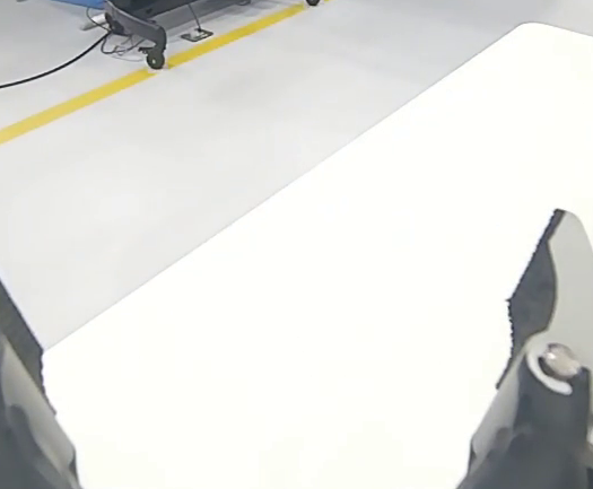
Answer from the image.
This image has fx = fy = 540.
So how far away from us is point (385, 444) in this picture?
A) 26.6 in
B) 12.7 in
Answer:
B) 12.7 in
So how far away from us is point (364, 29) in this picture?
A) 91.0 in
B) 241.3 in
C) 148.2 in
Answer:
A) 91.0 in
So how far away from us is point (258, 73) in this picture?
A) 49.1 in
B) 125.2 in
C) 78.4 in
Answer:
C) 78.4 in
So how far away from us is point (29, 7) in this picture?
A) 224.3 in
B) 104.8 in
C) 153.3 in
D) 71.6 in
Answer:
B) 104.8 in
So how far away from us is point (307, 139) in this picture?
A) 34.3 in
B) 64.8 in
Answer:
B) 64.8 in
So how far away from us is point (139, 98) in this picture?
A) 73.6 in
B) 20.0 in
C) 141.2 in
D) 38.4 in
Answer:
A) 73.6 in
